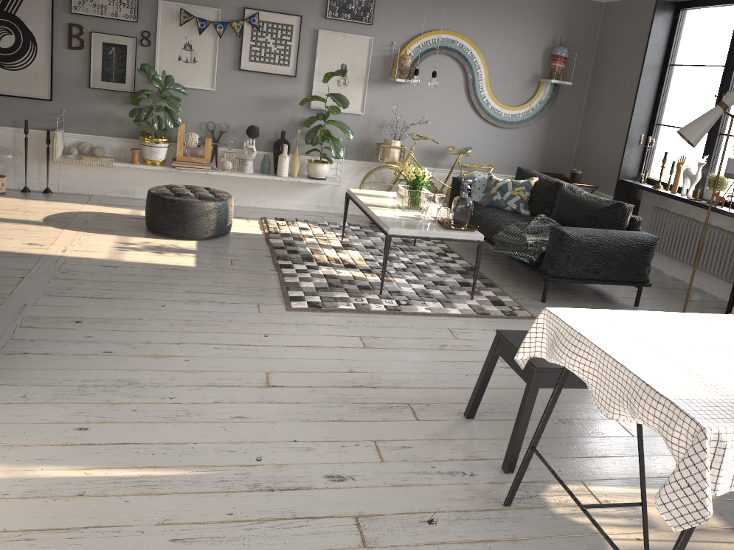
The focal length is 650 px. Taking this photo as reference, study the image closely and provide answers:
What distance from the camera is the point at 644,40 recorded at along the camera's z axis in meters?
6.43

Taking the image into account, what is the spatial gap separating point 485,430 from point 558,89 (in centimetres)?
531

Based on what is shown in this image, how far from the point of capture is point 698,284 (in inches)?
237

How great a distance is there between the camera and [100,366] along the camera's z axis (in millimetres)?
3159

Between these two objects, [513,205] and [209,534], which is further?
[513,205]

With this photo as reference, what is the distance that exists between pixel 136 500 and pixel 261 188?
4.91 metres

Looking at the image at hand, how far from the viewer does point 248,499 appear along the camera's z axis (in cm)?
237

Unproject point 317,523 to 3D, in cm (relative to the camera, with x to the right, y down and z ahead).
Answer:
(-17, 85, 230)

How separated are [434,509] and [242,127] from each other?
5.05 meters

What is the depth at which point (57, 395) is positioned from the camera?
286 centimetres

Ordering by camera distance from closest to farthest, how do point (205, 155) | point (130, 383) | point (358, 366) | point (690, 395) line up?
point (690, 395)
point (130, 383)
point (358, 366)
point (205, 155)

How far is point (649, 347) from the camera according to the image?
2084 millimetres

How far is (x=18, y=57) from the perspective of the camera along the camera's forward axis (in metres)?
5.96

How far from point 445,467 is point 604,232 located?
113 inches

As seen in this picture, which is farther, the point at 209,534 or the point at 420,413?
the point at 420,413

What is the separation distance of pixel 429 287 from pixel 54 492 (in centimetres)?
316

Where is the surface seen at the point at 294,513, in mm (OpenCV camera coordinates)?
(-251, 826, 2331)

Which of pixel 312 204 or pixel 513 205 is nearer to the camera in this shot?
pixel 513 205

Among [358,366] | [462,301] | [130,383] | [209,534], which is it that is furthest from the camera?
[462,301]

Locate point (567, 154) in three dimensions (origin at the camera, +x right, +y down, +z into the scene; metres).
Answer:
(2.35, -1.41, 7.57)

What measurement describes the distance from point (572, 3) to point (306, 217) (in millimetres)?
3773

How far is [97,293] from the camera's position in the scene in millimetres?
4020

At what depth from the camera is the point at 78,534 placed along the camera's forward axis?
6.90 feet
